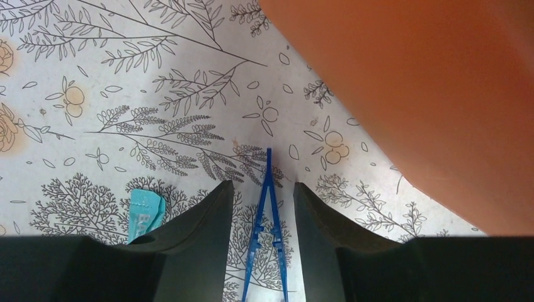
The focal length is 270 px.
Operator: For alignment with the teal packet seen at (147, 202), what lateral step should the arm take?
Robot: 6.7 centimeters to the left
